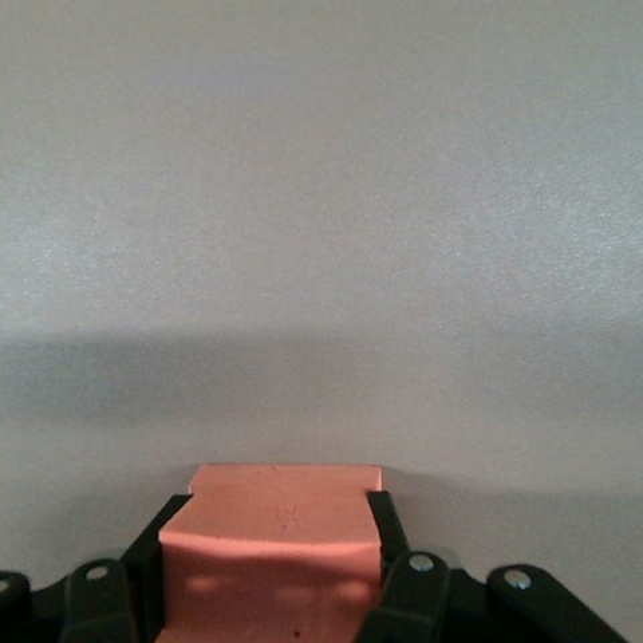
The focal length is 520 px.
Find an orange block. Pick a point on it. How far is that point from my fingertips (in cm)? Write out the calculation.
Where the fingertips would meet: at (279, 512), depth: about 16.4 cm
Orange block: at (271, 555), depth: about 11.5 cm
Ahead = object depth - fingertip depth = 11.5 - 16.4 = -4.9 cm
Right of the fingertips: about 0.1 cm
Down from the fingertips: about -0.8 cm
Straight-line distance = sqrt(ahead^2 + right^2 + down^2) = sqrt((-4.9)^2 + 0.1^2 + (-0.8)^2) = 5.0 cm
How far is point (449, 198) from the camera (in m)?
0.168
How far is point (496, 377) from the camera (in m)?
0.168
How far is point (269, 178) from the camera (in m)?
0.172
